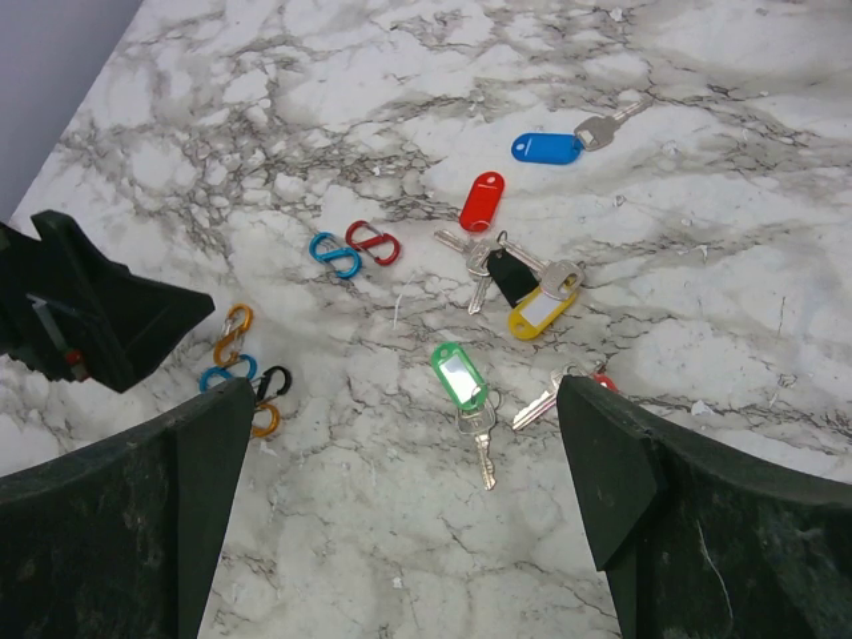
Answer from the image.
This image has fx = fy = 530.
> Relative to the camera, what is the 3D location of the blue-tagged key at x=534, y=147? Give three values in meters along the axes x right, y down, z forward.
(0.072, -0.119, 0.357)
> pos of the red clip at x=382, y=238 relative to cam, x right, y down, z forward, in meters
(-0.033, -0.060, 0.379)
